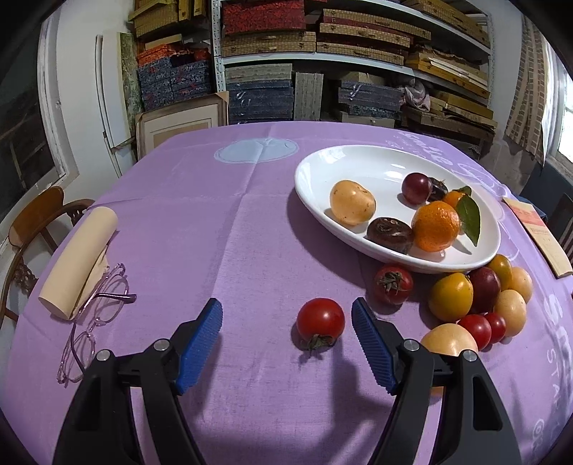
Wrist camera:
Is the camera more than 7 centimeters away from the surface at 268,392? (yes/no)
yes
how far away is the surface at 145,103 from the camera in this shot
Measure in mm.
Around 1051 millimeters.
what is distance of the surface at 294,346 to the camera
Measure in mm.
It's 133 millimeters away.
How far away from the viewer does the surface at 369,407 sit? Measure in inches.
I'd say 3.9 inches.
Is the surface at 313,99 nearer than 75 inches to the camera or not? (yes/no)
yes
